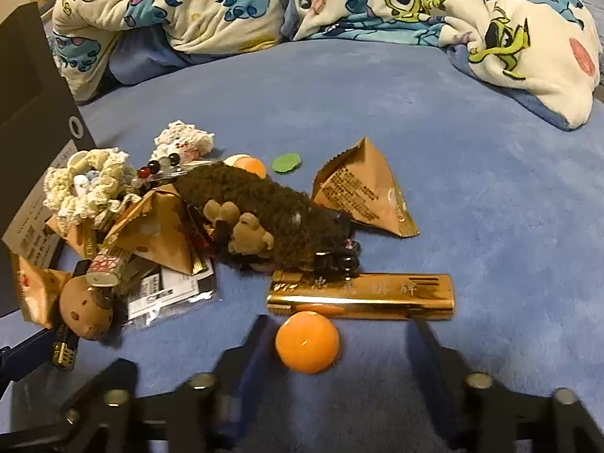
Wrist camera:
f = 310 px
- In a coordinate system for this image where y increases upward, would the dark brown plush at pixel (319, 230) get a higher y value than the green disc?
- No.
- In 'the green disc is ___ the camera than the dark brown plush', which phrase, farther from or closer to, would make the sentence wrong?
- Closer to.
